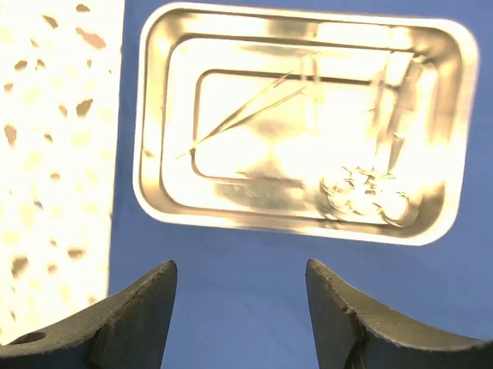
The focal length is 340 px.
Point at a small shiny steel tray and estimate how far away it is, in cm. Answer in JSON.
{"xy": [286, 120], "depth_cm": 28.7}
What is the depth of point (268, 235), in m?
0.295
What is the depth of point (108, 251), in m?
0.307
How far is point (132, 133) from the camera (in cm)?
29.6
